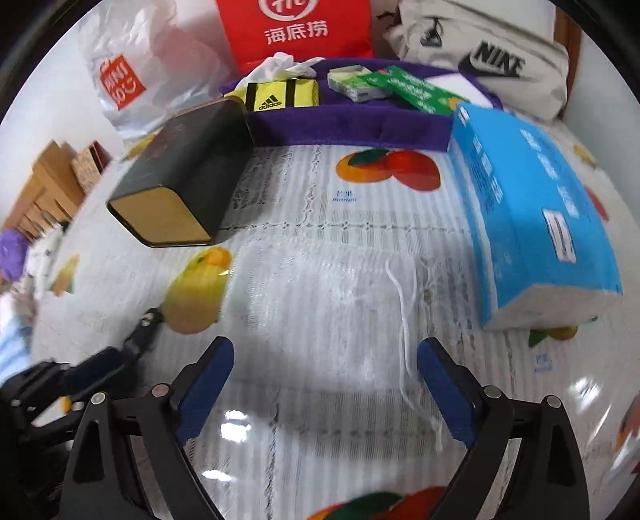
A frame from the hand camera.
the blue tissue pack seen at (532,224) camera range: 0.077 m
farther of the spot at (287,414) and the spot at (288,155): the spot at (288,155)
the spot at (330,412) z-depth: 0.104 m
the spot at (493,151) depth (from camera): 0.103 m
